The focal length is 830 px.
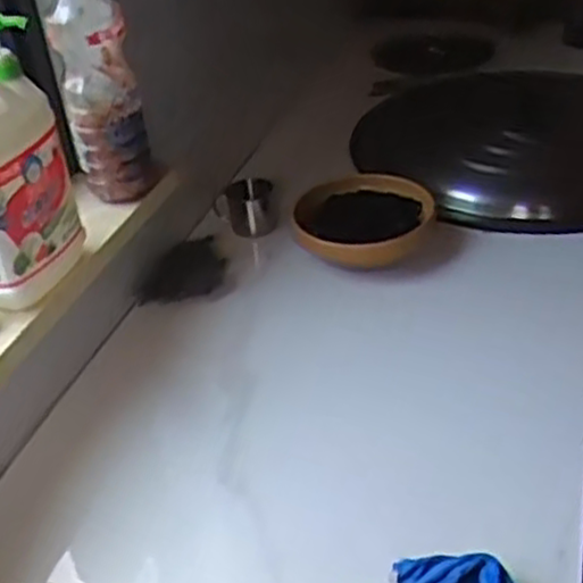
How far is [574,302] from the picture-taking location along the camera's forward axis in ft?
3.654

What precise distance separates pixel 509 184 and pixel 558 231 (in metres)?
0.125

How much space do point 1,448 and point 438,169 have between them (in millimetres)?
756

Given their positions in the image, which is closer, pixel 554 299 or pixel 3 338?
pixel 3 338

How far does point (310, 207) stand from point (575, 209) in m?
0.401

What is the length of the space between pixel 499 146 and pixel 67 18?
680 mm

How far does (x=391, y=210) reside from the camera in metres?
1.234

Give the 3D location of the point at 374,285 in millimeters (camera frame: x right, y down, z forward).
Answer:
(115, -8, 1138)

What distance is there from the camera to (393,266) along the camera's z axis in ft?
3.679

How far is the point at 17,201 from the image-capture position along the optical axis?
0.826 m

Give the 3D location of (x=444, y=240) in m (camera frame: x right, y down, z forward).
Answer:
(0.219, -0.073, 1.174)

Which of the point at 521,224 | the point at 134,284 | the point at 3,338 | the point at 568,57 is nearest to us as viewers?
the point at 3,338

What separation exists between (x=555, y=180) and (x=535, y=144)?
3.09 inches

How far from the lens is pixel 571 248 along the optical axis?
44.76 inches

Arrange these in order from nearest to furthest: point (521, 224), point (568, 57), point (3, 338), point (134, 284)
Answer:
1. point (3, 338)
2. point (134, 284)
3. point (521, 224)
4. point (568, 57)

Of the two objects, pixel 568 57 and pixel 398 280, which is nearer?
pixel 398 280

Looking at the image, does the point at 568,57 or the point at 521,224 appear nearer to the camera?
the point at 521,224

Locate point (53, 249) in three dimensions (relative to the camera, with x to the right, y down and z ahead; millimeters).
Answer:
(-251, -44, 887)

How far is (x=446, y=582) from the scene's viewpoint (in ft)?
2.293

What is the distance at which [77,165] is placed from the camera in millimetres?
1065

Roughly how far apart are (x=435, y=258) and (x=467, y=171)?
0.681ft

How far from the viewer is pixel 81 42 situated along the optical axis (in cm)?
94.0

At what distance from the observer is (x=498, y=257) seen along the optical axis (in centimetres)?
114.3
